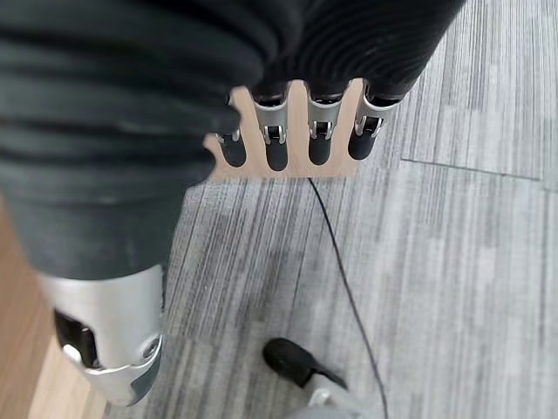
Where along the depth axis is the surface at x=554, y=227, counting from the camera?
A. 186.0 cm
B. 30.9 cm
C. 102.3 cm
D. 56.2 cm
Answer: D. 56.2 cm
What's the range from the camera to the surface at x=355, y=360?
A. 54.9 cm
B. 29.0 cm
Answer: A. 54.9 cm
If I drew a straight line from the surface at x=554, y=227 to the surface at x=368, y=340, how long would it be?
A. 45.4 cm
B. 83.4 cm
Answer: A. 45.4 cm
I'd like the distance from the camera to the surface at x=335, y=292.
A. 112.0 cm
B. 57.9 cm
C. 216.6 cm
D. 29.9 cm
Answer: B. 57.9 cm
